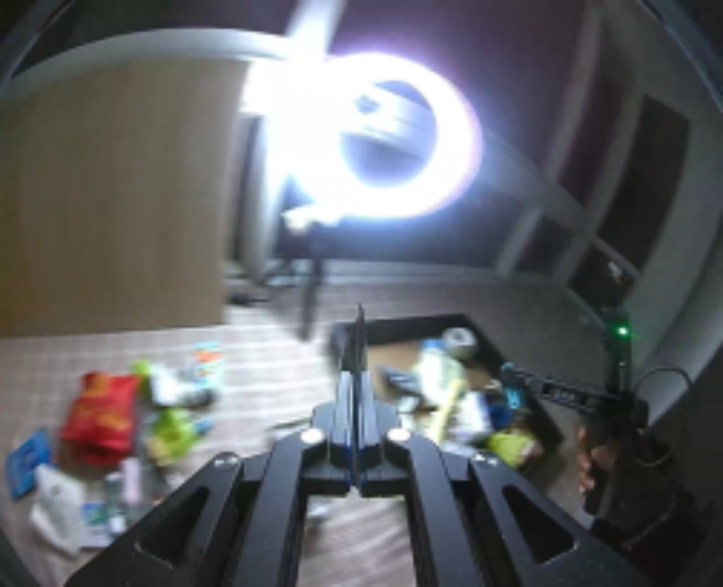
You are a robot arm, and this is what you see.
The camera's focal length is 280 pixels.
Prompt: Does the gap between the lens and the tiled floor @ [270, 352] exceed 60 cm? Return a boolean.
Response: false

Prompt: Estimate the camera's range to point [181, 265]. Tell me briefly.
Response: Close to 34 cm.

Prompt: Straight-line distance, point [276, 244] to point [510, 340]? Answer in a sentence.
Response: I'd say 62 cm.

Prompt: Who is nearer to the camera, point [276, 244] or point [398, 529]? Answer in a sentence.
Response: I'd say point [398, 529].

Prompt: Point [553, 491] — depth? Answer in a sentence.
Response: The depth is 31 cm.

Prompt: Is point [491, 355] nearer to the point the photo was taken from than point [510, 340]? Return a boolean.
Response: true

